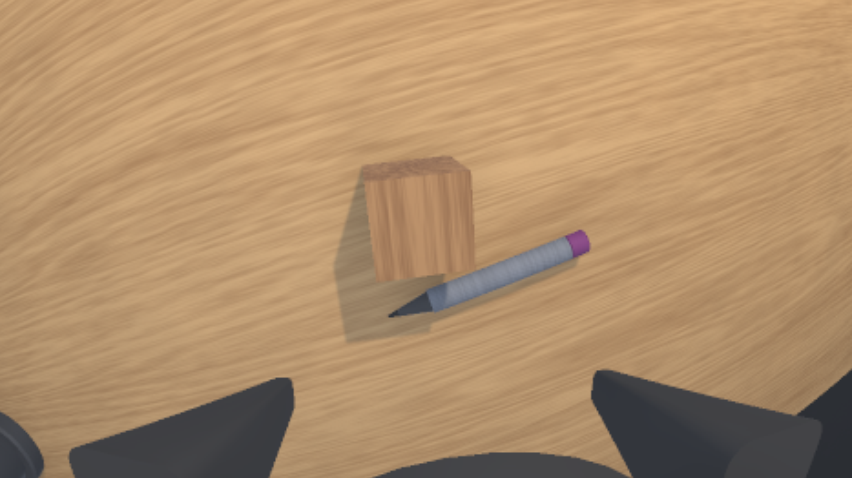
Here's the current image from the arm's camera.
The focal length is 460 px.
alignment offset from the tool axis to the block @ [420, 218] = left by 0.8 cm, then up by 5.1 cm
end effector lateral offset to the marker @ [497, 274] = right by 4.1 cm
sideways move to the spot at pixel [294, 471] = left by 10.6 cm
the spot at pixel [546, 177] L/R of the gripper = right
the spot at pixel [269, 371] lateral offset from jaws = left by 11.1 cm
